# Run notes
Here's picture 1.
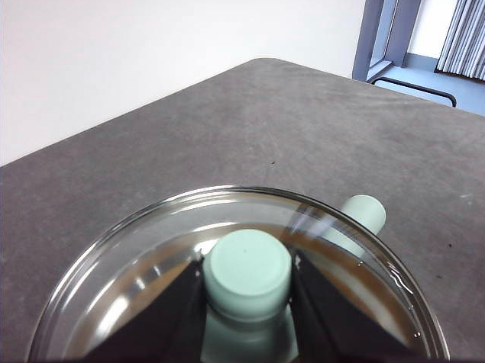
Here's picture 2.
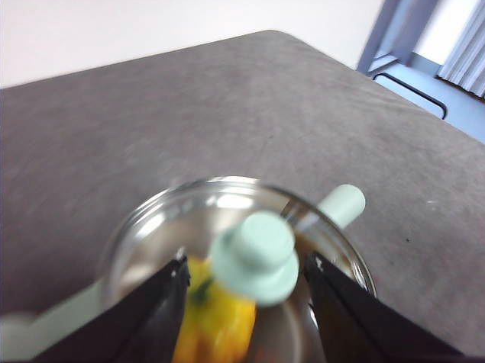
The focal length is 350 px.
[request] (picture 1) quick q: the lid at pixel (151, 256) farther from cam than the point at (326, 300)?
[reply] yes
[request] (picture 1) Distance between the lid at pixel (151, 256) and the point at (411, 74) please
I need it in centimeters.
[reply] 323.4
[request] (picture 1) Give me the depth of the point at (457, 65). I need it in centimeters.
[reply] 279.3
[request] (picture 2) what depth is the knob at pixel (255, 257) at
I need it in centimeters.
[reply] 16.9
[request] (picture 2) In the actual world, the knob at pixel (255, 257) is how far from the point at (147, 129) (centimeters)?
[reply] 37.6
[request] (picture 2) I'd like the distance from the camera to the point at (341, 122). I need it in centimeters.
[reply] 62.4
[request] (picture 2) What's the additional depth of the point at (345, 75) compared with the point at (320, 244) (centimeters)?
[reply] 52.3
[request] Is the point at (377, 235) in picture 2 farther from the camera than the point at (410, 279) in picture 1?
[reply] yes
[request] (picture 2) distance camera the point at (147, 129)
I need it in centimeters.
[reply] 49.9
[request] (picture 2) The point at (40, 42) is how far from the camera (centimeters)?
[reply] 50.0
